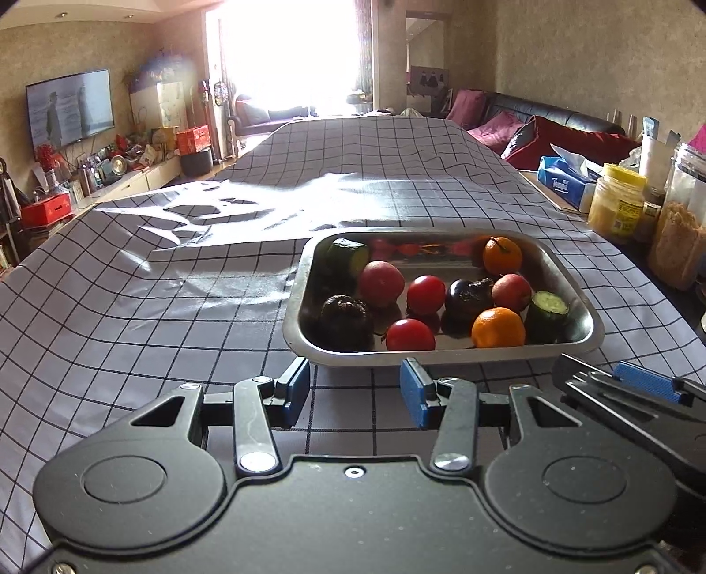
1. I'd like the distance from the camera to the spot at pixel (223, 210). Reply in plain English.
Looks like 48.8 centimeters.
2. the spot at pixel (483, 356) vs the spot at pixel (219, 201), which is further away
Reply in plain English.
That's the spot at pixel (219, 201).
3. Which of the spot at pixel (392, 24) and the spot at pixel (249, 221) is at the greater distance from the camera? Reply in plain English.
The spot at pixel (392, 24), I'd say.
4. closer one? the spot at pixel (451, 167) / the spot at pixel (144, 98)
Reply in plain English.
The spot at pixel (451, 167) is nearer the lens.
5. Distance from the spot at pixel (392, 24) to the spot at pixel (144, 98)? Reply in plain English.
Around 306.6 centimeters, point to point.
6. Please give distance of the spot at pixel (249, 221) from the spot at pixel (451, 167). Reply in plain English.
Looks like 40.1 centimeters.
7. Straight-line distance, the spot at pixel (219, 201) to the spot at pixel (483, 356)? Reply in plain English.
It comes to 49.6 centimeters.
